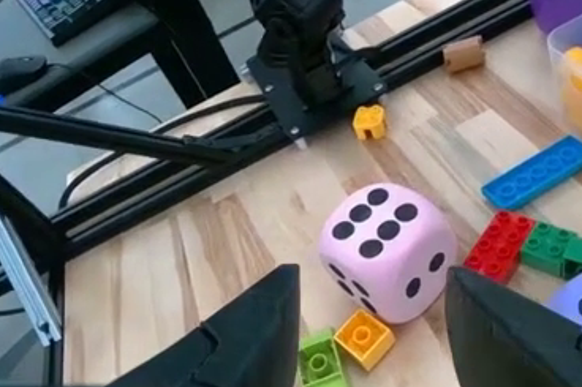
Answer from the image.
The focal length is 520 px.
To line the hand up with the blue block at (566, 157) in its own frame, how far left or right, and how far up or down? 19.6 centimeters to the right, then 6.7 centimeters down
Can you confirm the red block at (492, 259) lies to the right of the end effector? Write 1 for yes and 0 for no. 1
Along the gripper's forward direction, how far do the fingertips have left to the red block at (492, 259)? around 26.0 centimeters
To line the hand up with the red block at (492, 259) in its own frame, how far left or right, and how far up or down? 11.6 centimeters to the right, then 12.8 centimeters down
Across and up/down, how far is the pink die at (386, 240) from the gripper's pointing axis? 3.0 centimeters to the right, then 10.0 centimeters down
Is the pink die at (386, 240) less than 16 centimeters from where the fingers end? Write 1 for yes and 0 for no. 0
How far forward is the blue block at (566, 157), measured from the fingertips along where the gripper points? around 33.5 centimeters
